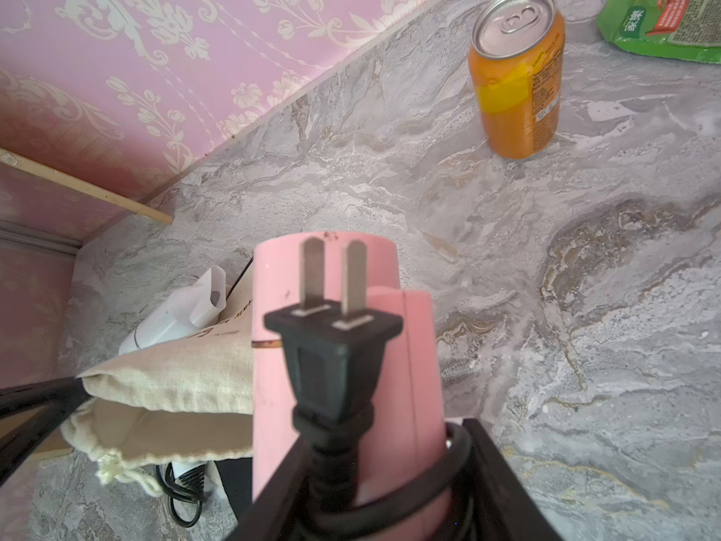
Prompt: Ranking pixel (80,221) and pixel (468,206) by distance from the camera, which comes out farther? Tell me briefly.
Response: In this photo, of pixel (80,221) and pixel (468,206), the more distant one is pixel (80,221).

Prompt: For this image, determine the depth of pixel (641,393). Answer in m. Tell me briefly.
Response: The estimated depth of pixel (641,393) from the camera is 0.203 m.

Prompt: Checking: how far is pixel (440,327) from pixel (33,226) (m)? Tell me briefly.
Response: Going straight from pixel (440,327) to pixel (33,226) covers 0.893 m.

